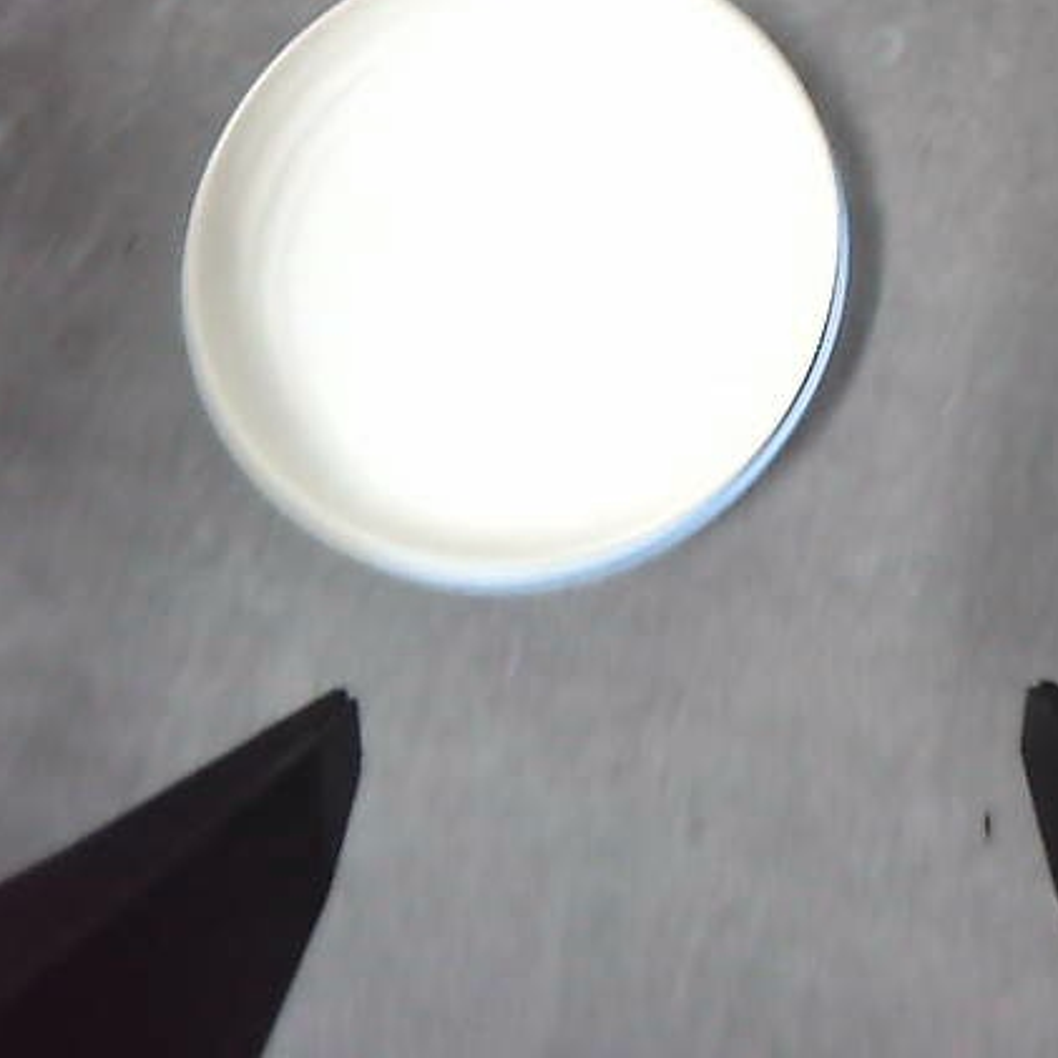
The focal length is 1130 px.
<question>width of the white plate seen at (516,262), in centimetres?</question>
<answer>Approx. 21.2 cm</answer>
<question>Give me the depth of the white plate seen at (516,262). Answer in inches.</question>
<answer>Approx. 14.9 in</answer>
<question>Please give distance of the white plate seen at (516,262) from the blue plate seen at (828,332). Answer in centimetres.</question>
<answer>Approx. 11.2 cm</answer>
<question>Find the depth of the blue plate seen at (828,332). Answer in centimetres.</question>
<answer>Approx. 33.5 cm</answer>
